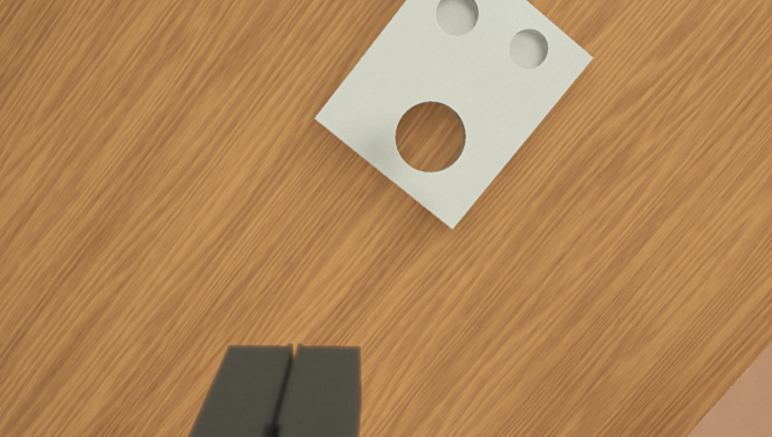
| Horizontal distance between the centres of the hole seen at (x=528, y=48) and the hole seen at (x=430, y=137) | 67 millimeters |
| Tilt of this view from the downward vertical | 7 deg |
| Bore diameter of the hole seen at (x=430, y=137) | 37 millimeters |
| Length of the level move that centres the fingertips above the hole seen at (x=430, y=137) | 62 millimeters |
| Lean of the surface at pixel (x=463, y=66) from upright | 90 deg |
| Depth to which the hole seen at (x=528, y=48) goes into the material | 8 millimeters |
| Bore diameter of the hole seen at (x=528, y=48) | 20 millimeters |
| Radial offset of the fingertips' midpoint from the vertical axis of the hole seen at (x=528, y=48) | 129 millimeters |
